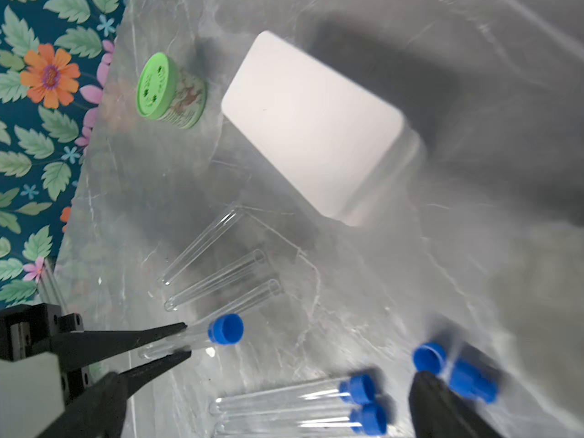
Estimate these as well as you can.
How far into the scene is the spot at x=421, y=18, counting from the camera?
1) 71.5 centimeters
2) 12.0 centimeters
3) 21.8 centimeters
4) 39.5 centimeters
3
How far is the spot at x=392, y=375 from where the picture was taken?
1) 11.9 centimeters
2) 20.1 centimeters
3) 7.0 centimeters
2
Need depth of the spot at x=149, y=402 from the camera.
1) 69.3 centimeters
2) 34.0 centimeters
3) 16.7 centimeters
2
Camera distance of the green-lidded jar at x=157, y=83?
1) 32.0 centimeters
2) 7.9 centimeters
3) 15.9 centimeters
1
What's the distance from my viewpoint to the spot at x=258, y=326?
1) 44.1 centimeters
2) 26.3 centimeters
2
